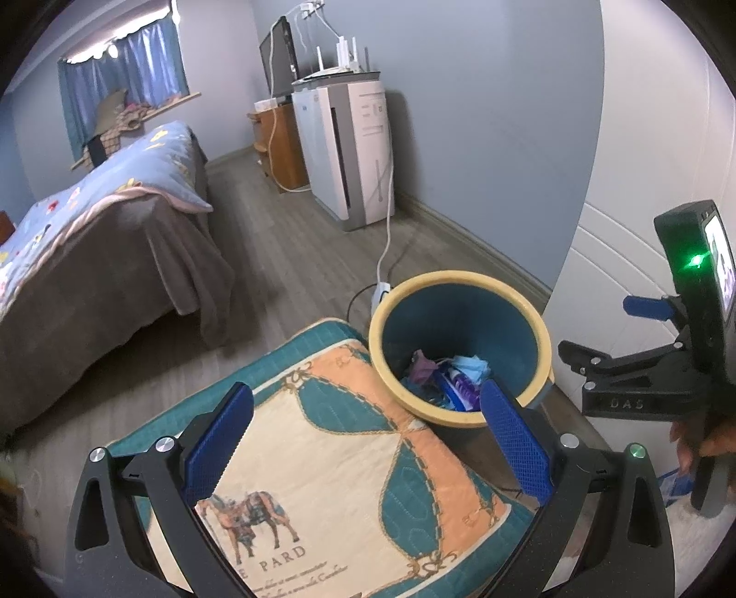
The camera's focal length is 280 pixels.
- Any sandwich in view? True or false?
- false
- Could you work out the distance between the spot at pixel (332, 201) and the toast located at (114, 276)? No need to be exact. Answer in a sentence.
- I can't tell, because I don't see any toast.
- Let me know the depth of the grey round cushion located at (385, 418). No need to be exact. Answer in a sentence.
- I can't find the grey round cushion in this picture.
